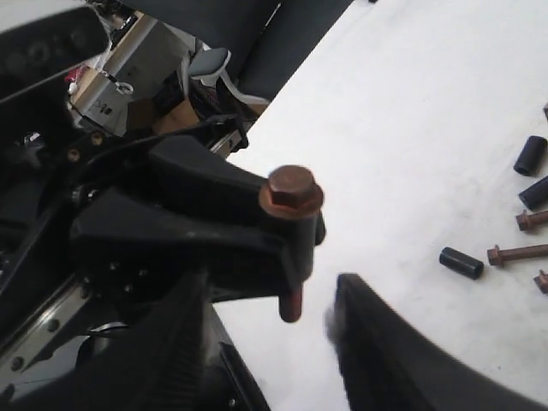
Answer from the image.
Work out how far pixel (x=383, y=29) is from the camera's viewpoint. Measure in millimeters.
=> Roughly 622 mm
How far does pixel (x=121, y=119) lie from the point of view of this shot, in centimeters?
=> Roughly 217 cm
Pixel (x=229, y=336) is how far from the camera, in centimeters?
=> Roughly 52 cm
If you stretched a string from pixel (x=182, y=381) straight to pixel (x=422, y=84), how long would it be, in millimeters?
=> Roughly 504 mm
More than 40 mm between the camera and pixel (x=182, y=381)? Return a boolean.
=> True
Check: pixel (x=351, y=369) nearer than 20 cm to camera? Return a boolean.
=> True
